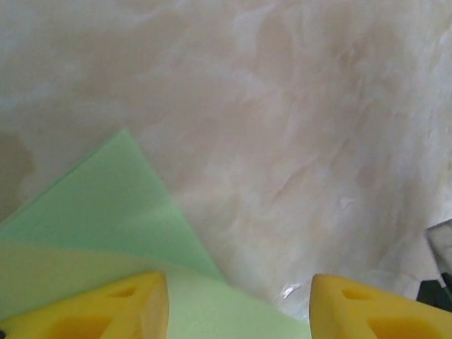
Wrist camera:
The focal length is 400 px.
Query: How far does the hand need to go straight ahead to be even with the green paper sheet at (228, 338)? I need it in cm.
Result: 1.3 cm
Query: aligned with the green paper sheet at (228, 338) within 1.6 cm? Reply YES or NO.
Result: NO
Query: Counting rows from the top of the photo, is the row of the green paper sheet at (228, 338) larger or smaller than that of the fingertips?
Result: larger
